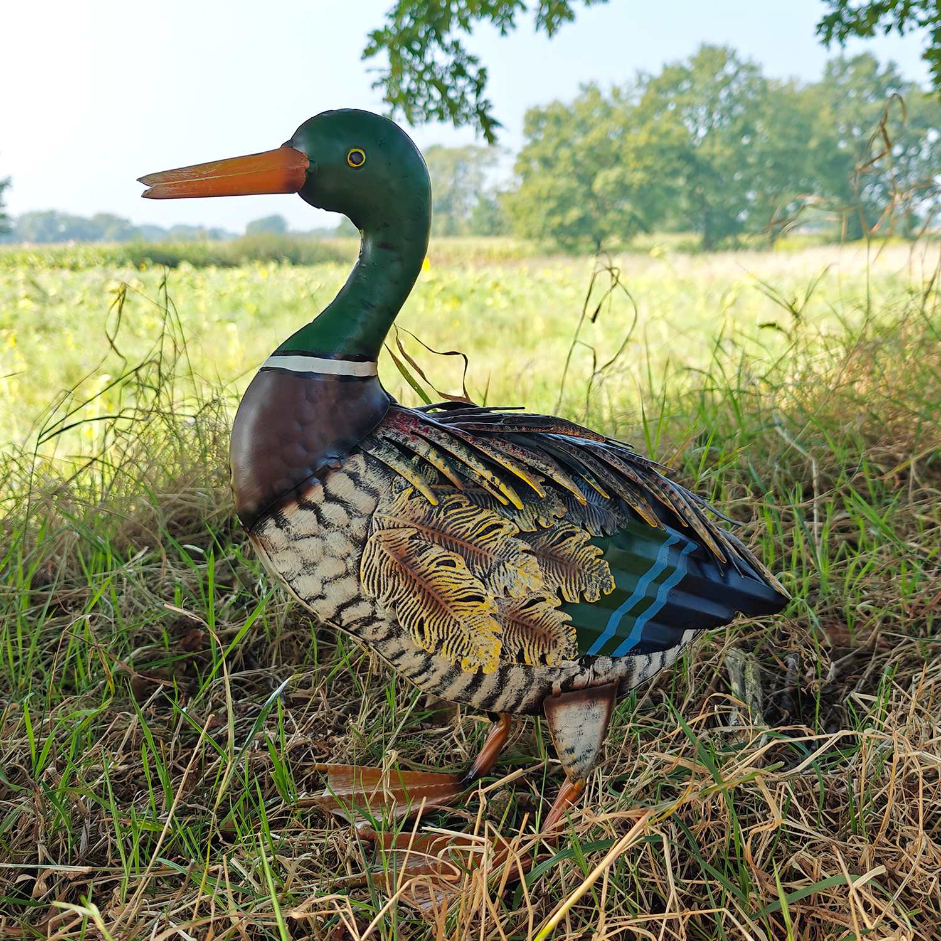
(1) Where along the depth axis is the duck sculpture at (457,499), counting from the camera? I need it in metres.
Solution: I'd say 0.761 m.
